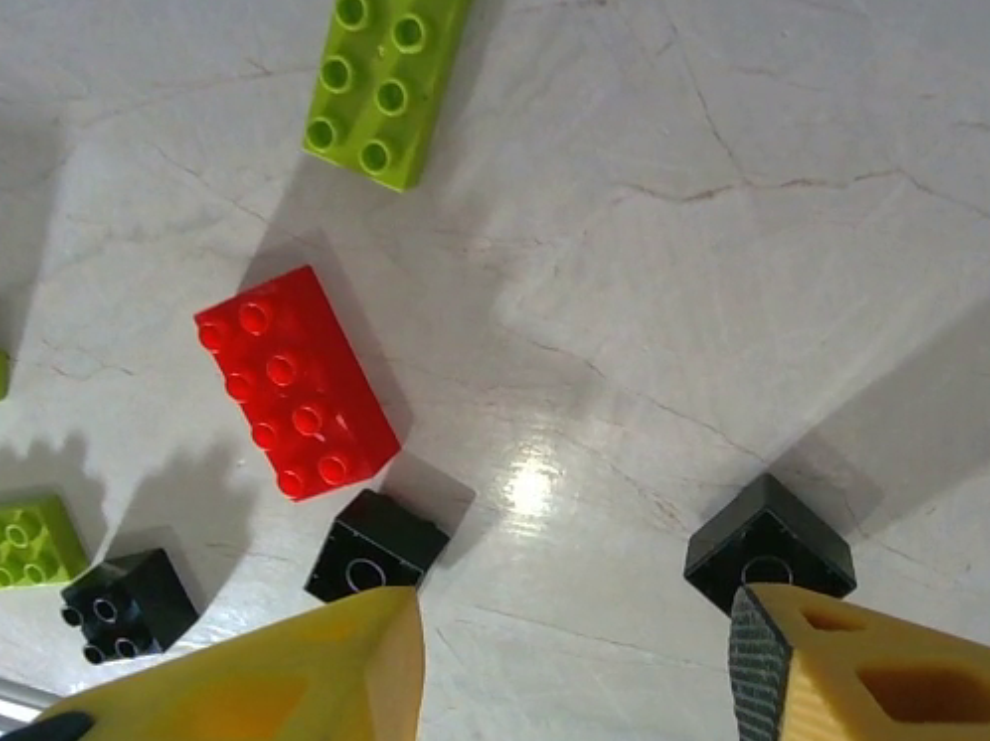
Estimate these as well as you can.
### Sweeping your gaze down the frame from its upper edge, which would you notice first, the green brick seen at <392, 44> or the red brick seen at <299, 380>?
the green brick

### Wiping the photo from its right edge toward its left edge, which gets reached sooner, the red brick seen at <299, 380> or the black cube seen at <772, 541>?
the black cube

### Suppose the green brick seen at <392, 44> was accidentally set down in the black cube seen at <772, 541>'s spot. To return it, should it go left or right in this view?
left

